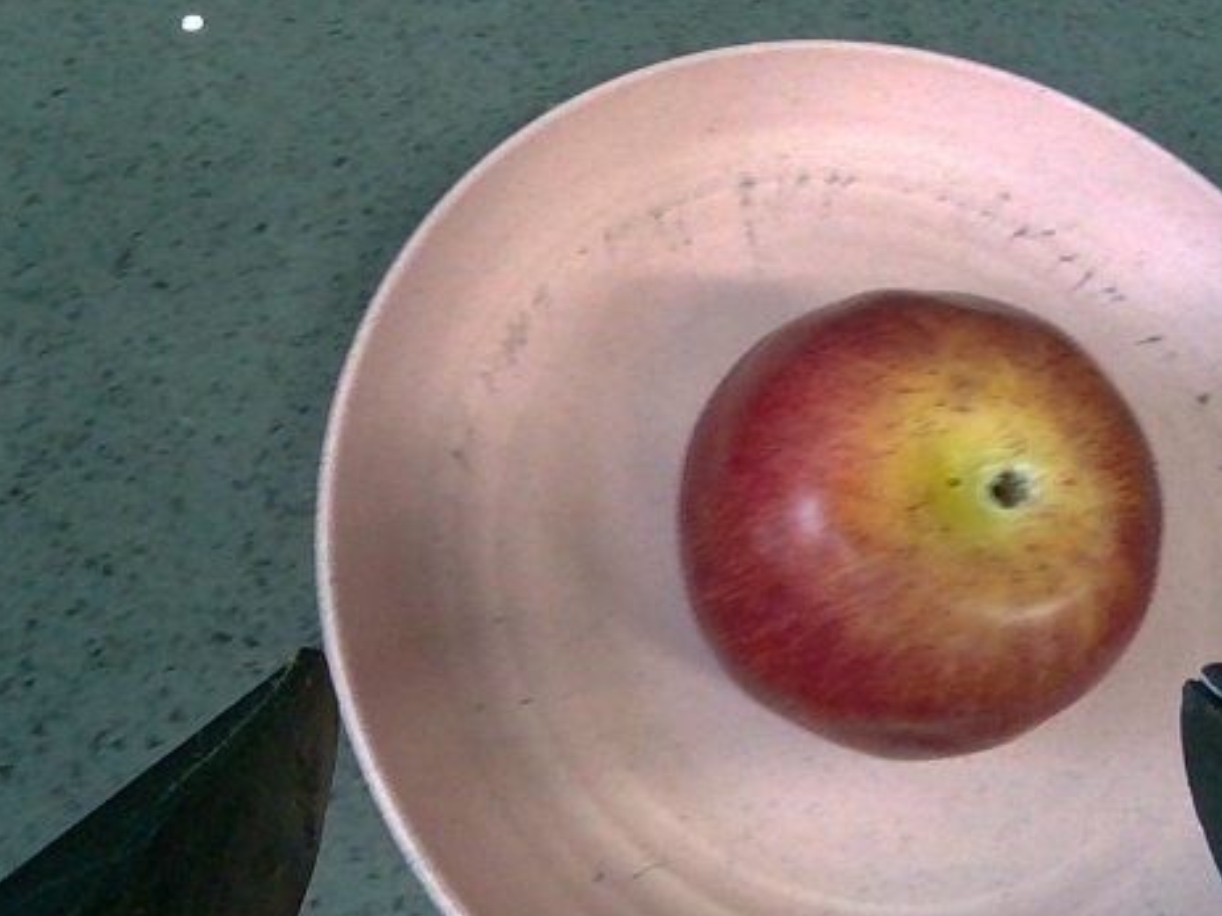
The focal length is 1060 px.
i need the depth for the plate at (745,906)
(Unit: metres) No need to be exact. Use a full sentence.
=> The estimated depth of the plate at (745,906) from the camera is 0.19 metres.
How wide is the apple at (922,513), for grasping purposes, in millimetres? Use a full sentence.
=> The real width of the apple at (922,513) is roughly 76 millimetres.
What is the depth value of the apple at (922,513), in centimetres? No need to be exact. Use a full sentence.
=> From the lens, the apple at (922,513) is about 15 centimetres away.
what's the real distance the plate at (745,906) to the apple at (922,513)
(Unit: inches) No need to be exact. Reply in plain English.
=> Straight-line distance, the plate at (745,906) to the apple at (922,513): 3 inches.
